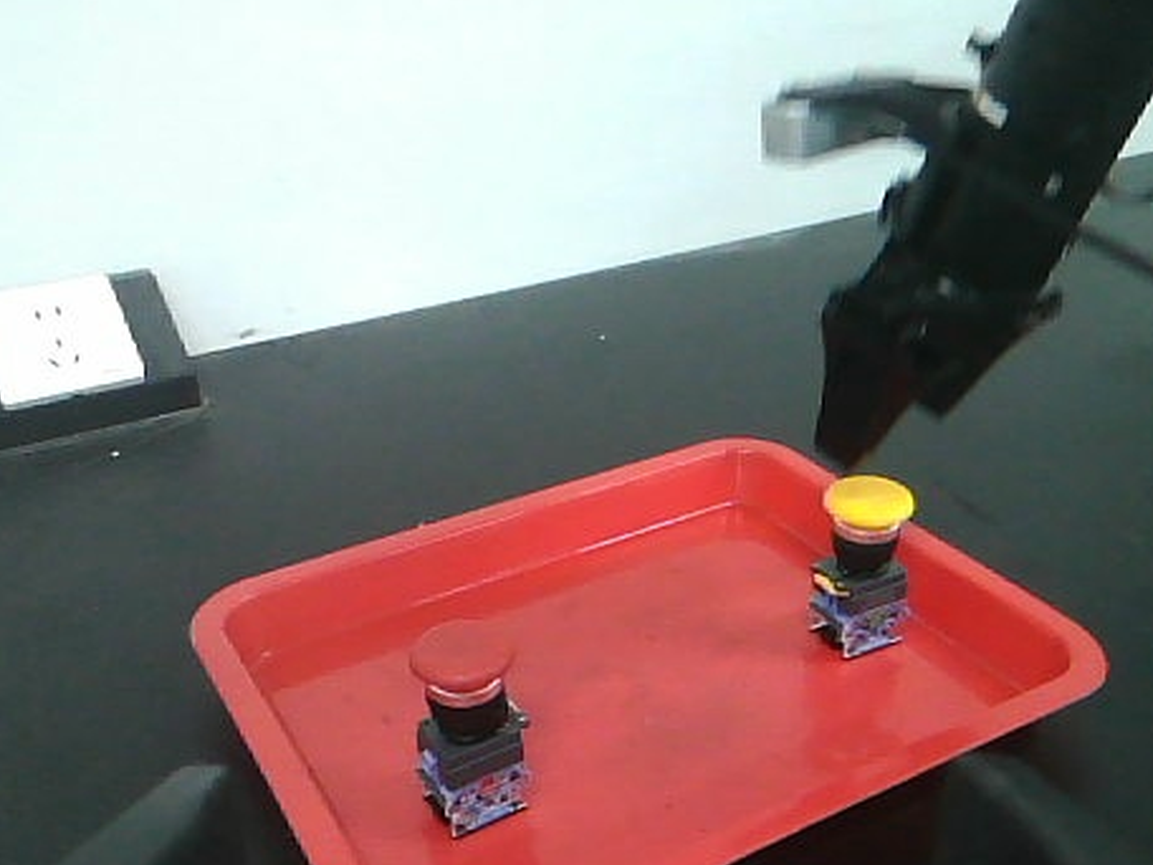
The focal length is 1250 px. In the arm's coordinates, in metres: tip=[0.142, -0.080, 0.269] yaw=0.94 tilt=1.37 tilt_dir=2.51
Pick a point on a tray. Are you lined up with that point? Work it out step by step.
Tray: pixel (701, 727)
Where the gripper would land, going straight down: below the picture
Gap right in the picture ≈ 0.048 m
Gap up in the picture ≈ 0.314 m
Picture right, in the arm's axes = (cos(yaw), sin(yaw)) = (cos(0.94), sin(0.94)) = (0.590, 0.808)
Picture up, in the arm's axes = (-sin(yaw), cos(yaw)) = (-0.808, 0.590)
Move = gap right · picture right + gap up · picture up = 0.048 · (0.590, 0.808) + 0.314 · (-0.808, 0.590) = (-0.225, 0.224) m
Target = tip + move = (0.142, -0.080) + (-0.225, 0.224) = (-0.083, 0.144) m
Distance to move = √((-0.225)² + 0.224²) = 0.317 m
Lined up (within 0.02 m)? 0.317 ≥ 0.02, so no
